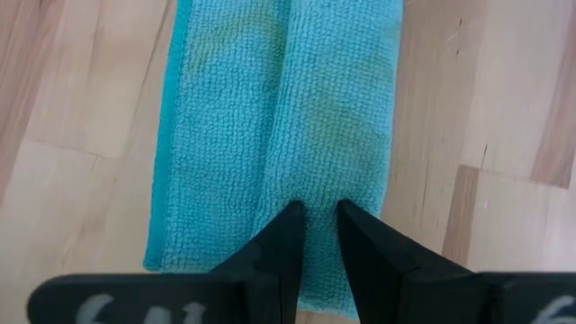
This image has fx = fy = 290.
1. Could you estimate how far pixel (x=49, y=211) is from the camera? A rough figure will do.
5 in
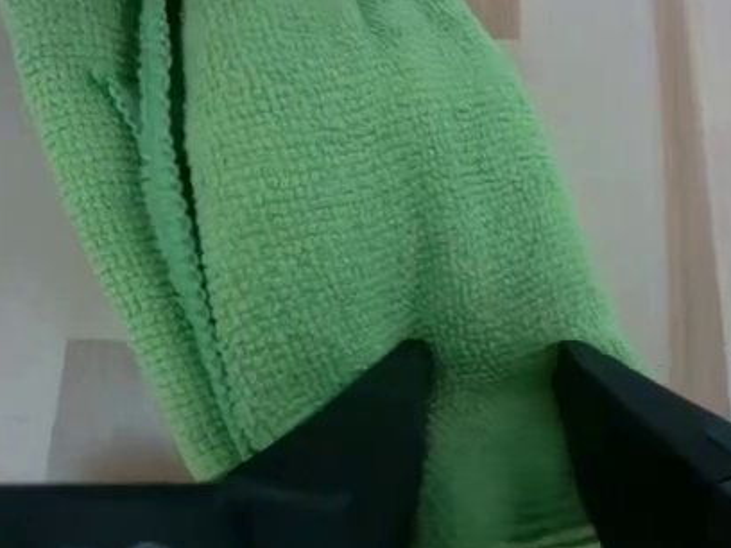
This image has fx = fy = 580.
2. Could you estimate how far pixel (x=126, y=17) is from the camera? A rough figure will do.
5 in
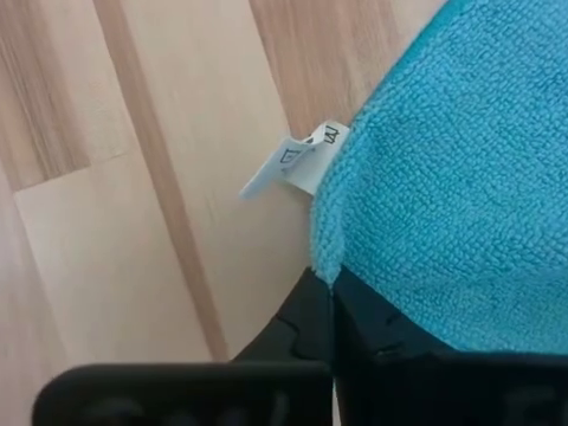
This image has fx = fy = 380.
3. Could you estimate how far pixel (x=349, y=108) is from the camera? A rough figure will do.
4 in
